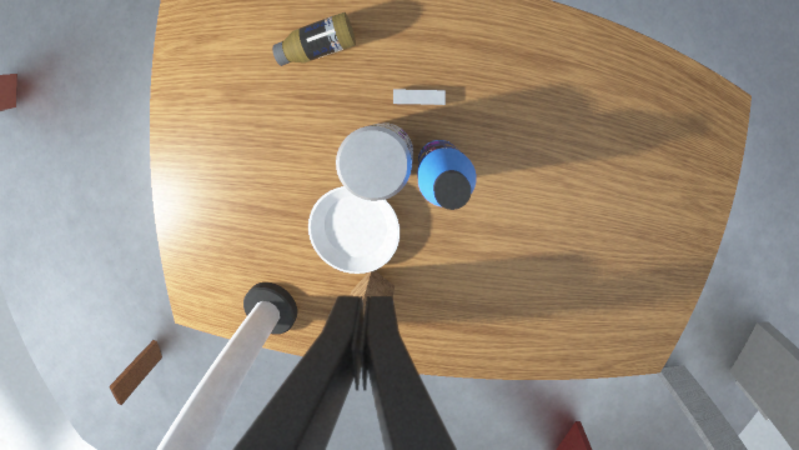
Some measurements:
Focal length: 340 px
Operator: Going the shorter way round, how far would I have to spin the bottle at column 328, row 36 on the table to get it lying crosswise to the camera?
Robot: approx. 15 deg
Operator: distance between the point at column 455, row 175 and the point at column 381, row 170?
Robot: approx. 0.09 m
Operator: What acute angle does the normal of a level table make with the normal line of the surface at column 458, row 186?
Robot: approx. 0 deg
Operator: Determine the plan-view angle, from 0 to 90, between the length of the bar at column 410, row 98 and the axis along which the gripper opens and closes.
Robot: approx. 0 deg
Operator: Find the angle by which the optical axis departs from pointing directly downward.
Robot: approx. 19 deg
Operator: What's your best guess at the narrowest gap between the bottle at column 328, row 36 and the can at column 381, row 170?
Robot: approx. 0.10 m
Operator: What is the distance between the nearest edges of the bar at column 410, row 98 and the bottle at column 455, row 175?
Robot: approx. 0.04 m
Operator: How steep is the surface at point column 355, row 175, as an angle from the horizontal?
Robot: approx. 0 deg
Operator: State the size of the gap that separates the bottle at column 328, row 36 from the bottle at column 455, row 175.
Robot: approx. 0.15 m
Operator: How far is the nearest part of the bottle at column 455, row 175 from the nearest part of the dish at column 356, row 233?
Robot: approx. 0.05 m
